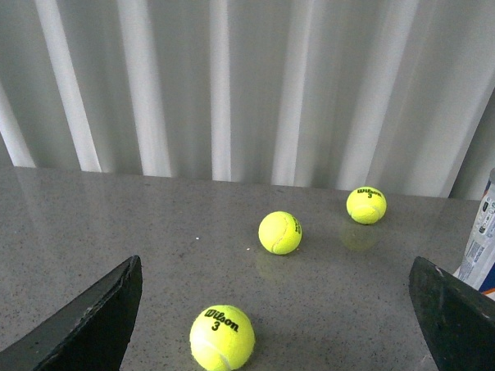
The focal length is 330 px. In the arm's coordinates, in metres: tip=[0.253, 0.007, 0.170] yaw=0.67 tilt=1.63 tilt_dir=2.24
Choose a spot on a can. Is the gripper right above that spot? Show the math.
Can: at (489, 237)
Spot straight below the gripper: below the image
Error right in the image: about 0.246 m
Error up in the image: about 0.198 m
Image right, in the arm's axes = (cos(yaw), sin(yaw)) = (cos(0.67), sin(0.67)) = (0.784, 0.621)
Image up, in the arm's axes = (-sin(yaw), cos(yaw)) = (-0.621, 0.784)
Move = error right * image right + error up * image up = 0.246 * (0.784, 0.621) + 0.198 * (-0.621, 0.784) = (0.070, 0.308) m
New position = tip + move = (0.253, 0.007) + (0.070, 0.308) = (0.323, 0.315) m
Length of the move = sqrt(0.070^2 + 0.308^2) = 0.316 m
Lined up (within 0.02 m)? 0.316 >= 0.02, so no
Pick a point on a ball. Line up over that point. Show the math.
Ball: at (220, 339)
Spot straight below the gripper: below the image
Error right in the image: about -0.026 m
Error up in the image: about 0.147 m
Image right, in the arm's axes = (cos(yaw), sin(yaw)) = (cos(0.67), sin(0.67)) = (0.784, 0.621)
Image up, in the arm's axes = (-sin(yaw), cos(yaw)) = (-0.621, 0.784)
Move = error right * image right + error up * image up = -0.026 * (0.784, 0.621) + 0.147 * (-0.621, 0.784) = (-0.112, 0.099) m
New position = tip + move = (0.253, 0.007) + (-0.112, 0.099) = (0.141, 0.106) m
Length of the move = sqrt((-0.112)^2 + 0.099^2) = 0.149 m
Lined up already (within 0.02 m)? 0.149 >= 0.02, so no
